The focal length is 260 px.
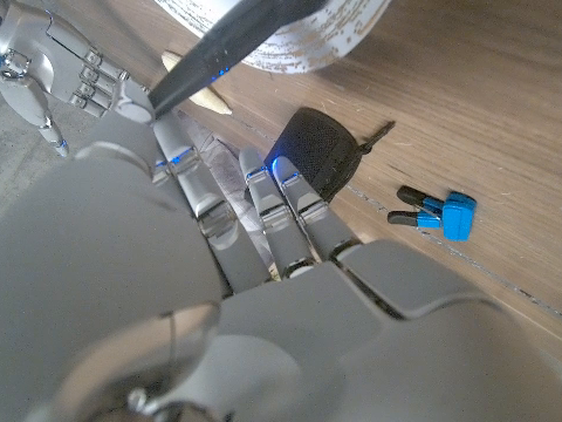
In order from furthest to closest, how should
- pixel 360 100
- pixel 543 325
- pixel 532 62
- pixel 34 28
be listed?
pixel 543 325, pixel 34 28, pixel 360 100, pixel 532 62

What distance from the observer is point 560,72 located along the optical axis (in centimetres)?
10.8

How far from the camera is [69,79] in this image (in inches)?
13.09

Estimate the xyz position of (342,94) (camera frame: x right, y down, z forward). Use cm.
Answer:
(4.4, -7.9, 20.1)

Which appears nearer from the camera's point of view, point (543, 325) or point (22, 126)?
point (543, 325)

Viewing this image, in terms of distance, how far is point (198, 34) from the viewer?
0.721ft

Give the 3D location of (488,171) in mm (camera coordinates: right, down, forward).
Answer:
(127, -22, 178)

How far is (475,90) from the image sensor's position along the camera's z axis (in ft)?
0.44

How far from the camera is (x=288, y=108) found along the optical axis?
282 mm

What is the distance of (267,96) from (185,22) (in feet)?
0.34

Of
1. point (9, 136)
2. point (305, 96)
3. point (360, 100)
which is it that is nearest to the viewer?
point (360, 100)

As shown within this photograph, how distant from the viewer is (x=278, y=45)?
177 mm

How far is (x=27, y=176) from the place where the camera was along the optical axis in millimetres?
741

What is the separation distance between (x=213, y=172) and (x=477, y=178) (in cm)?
65.0

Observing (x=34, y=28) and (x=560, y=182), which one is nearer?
(x=560, y=182)

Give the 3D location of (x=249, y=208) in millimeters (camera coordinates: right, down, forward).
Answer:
(-88, -7, 714)

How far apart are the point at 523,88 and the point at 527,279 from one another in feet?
0.80

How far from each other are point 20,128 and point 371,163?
36.88 inches

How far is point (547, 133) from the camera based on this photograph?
132 mm

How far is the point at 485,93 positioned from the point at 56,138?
483 millimetres

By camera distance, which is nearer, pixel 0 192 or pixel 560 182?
pixel 560 182

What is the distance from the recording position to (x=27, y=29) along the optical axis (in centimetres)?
27.9

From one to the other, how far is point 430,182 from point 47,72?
1.499 ft
